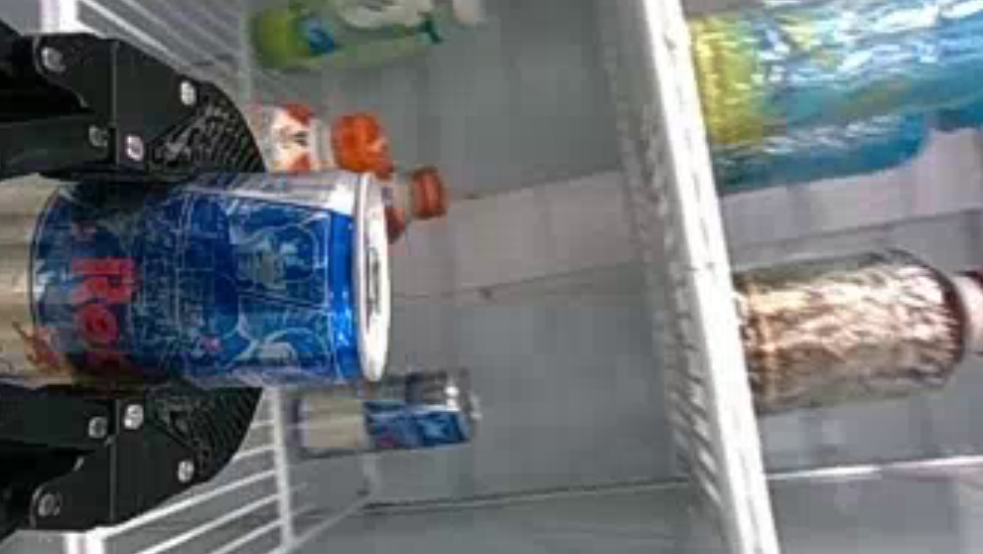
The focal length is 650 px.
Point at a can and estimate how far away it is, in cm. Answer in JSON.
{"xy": [207, 281], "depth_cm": 14.0}
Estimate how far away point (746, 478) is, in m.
0.223
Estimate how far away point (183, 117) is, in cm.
14.8
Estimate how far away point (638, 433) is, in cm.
55.9
